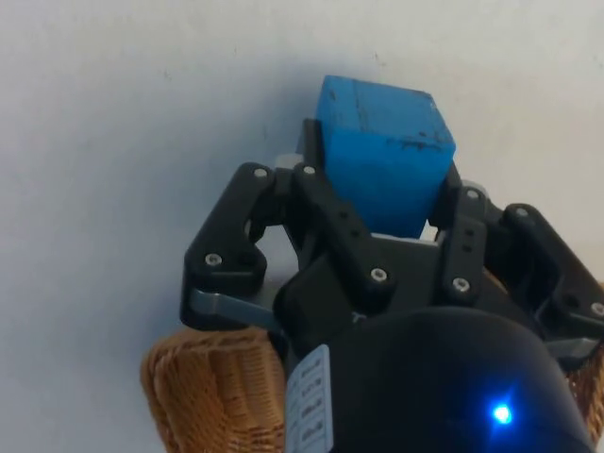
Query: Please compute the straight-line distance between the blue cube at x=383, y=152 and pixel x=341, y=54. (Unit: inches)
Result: 4.3 in
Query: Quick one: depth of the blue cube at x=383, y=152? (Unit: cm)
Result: 20.0 cm
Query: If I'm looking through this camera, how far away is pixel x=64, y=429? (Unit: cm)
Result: 46.7 cm
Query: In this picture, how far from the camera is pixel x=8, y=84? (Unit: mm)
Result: 292 mm
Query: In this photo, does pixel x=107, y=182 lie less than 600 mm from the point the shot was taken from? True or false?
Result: true
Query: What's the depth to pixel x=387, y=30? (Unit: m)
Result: 0.284 m
